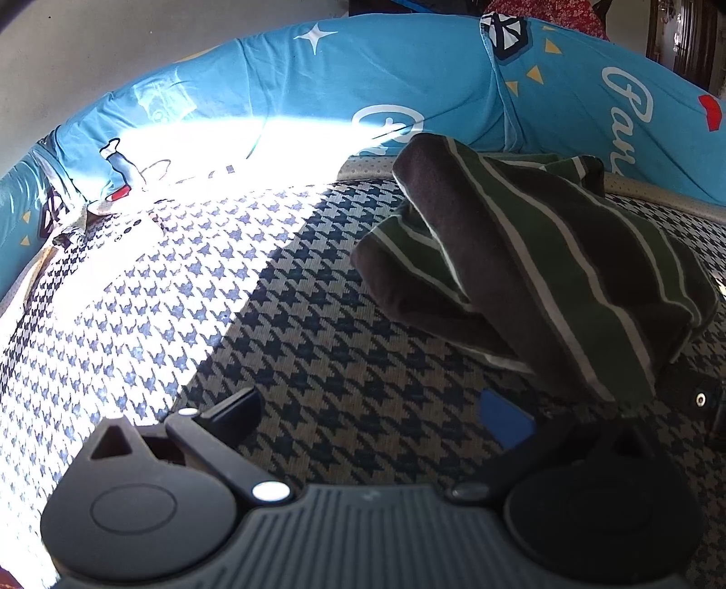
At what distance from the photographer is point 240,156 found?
0.353 meters

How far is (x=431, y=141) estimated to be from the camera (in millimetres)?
162

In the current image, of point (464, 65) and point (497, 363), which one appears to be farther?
point (464, 65)

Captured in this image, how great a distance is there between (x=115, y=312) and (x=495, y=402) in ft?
1.065

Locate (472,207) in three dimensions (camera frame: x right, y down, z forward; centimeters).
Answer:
(4.8, -4.9, 14.8)

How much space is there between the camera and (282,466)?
0.580ft

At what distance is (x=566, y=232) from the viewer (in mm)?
140

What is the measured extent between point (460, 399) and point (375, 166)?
24.8cm

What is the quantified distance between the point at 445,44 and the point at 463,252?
265 millimetres

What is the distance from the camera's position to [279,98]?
310 millimetres

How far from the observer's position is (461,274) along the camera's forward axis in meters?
0.167

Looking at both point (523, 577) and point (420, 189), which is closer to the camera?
point (523, 577)

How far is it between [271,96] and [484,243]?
0.310 m

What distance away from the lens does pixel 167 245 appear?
0.302 m

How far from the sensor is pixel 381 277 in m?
0.212

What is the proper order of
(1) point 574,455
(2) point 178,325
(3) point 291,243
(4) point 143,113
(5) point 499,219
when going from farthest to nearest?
(4) point 143,113 > (3) point 291,243 > (2) point 178,325 > (5) point 499,219 > (1) point 574,455

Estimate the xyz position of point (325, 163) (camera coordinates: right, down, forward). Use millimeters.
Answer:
(-50, -163, 344)

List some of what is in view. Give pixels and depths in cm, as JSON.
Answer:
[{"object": "blue printed bolster", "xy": [363, 91], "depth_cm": 30.0}, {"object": "houndstooth mattress", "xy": [291, 326], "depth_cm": 23.3}]
